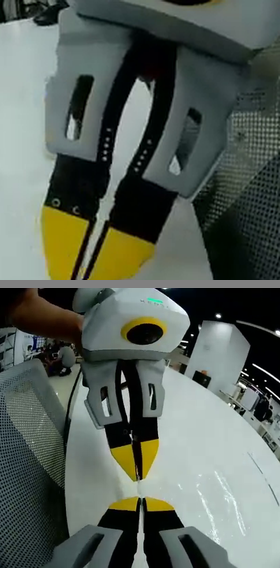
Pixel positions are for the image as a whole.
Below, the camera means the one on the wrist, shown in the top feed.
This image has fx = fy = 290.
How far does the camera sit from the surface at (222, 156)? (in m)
Close to 0.125 m.
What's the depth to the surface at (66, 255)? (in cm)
I'd estimate 12.0 cm.
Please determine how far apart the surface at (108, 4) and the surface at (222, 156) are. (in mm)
Close to 76 mm.
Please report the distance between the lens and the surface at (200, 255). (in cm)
19.3 cm.
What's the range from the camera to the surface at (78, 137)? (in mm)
Approximately 120 mm.
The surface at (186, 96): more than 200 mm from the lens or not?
No.
